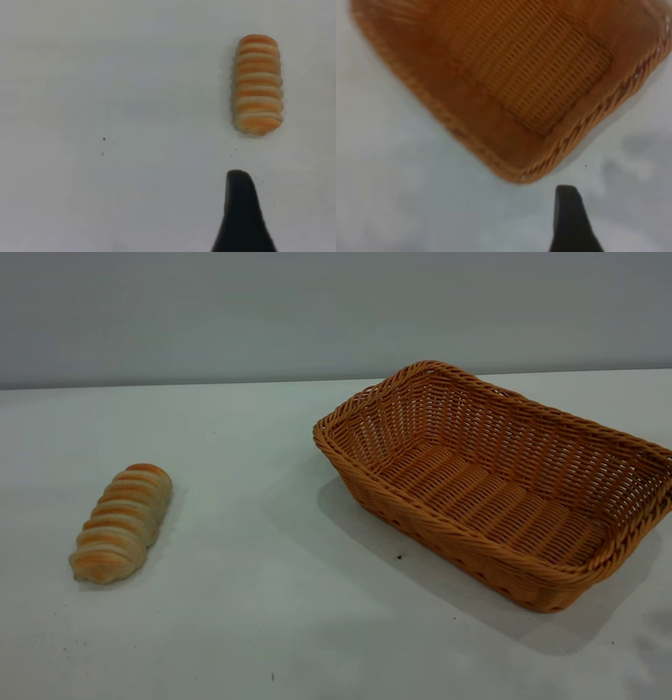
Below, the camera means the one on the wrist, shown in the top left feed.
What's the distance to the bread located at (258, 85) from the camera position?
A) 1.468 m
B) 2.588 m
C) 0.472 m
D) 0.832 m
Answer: C
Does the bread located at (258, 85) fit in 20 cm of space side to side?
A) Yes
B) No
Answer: A
